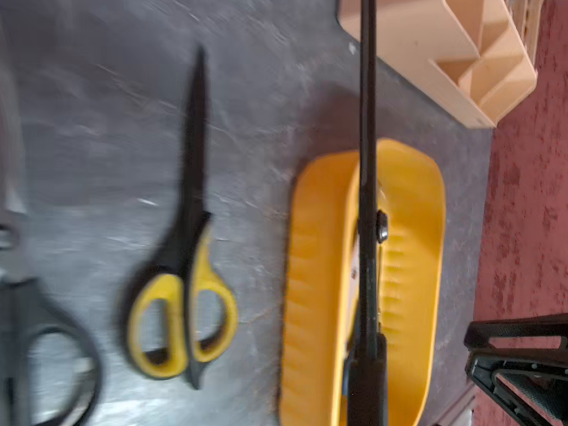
Along the camera's viewing axis, pixel (46, 29) is 18.3 centimetres out.
In the real scene, pixel (121, 308) and pixel (481, 268) are separated by 69.2 centimetres, point to point.
The distance from the camera to pixel (34, 409) is 18.1 centimetres.
Comparing how far pixel (501, 424) and pixel (121, 308) are from the camera, the farther is pixel (501, 424).
